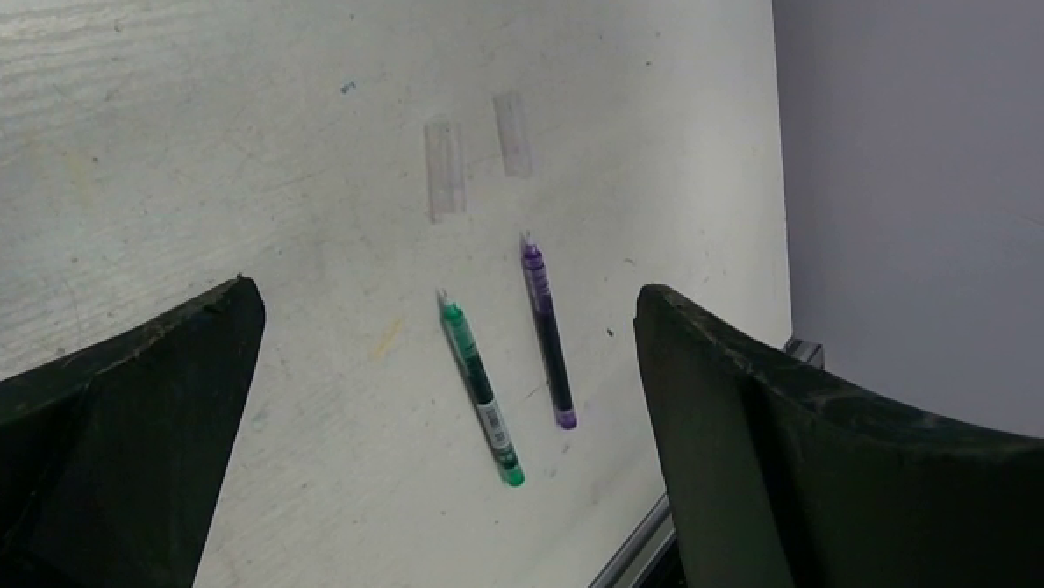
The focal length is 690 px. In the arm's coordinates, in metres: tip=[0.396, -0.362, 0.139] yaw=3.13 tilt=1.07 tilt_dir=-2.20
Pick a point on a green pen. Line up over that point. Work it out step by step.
Green pen: pixel (453, 315)
Spot straight below the gripper: (192, 248)
Gap right in the picture ≈ 0.117 m
Gap up in the picture ≈ -0.042 m
Picture right, in the arm's axes = (cos(yaw), sin(yaw)) = (cos(3.13), sin(3.13)) = (-1.000, 0.012)
Picture up, in the arm's axes = (-sin(yaw), cos(yaw)) = (-0.012, -1.000)
Move = gap right × picture right + gap up × picture up = 0.117 × (-1.000, 0.012) + (-0.042) × (-0.012, -1.000) = (-0.116, 0.043) m
New position = tip + move = (0.396, -0.362) + (-0.116, 0.043) = (0.280, -0.319) m
Distance to move = √((-0.116)² + 0.043²) = 0.124 m
Lined up before the move (within 0.02 m)? 0.124 ≥ 0.02, so no
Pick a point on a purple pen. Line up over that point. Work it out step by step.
Purple pen: pixel (530, 257)
Spot straight below the gripper: (192, 248)
Gap right in the picture ≈ 0.172 m
Gap up in the picture ≈ -0.020 m
Picture right, in the arm's axes = (cos(yaw), sin(yaw)) = (cos(3.13), sin(3.13)) = (-1.000, 0.012)
Picture up, in the arm's axes = (-sin(yaw), cos(yaw)) = (-0.012, -1.000)
Move = gap right × picture right + gap up × picture up = 0.172 × (-1.000, 0.012) + (-0.020) × (-0.012, -1.000) = (-0.172, 0.022) m
New position = tip + move = (0.396, -0.362) + (-0.172, 0.022) = (0.224, -0.340) m
Distance to move = √((-0.172)² + 0.022²) = 0.173 m
Lined up before the move (within 0.02 m)? 0.173 ≥ 0.02, so no
